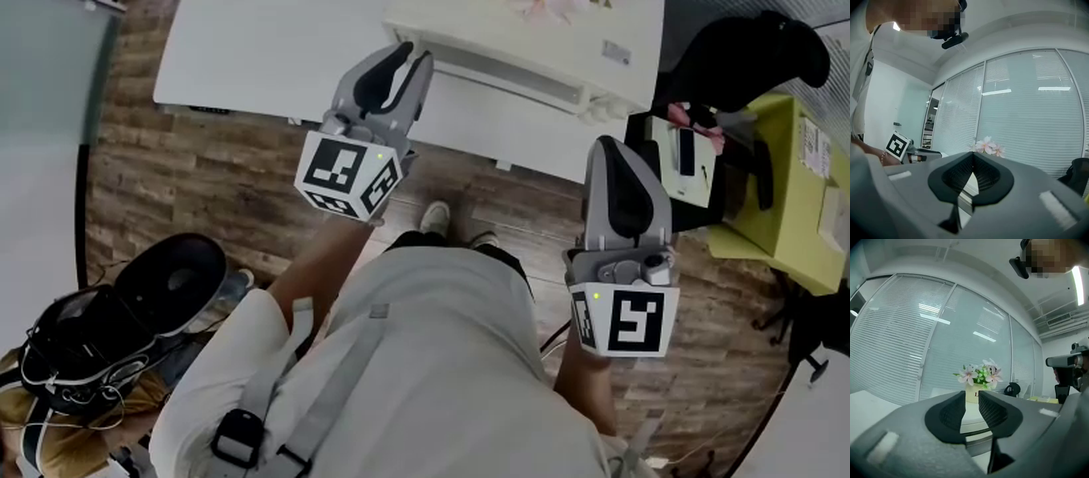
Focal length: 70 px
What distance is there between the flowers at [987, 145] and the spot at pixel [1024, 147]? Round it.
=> 47 centimetres
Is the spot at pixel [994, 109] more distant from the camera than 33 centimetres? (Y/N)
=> Y
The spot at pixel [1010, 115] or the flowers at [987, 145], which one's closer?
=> The flowers at [987, 145]
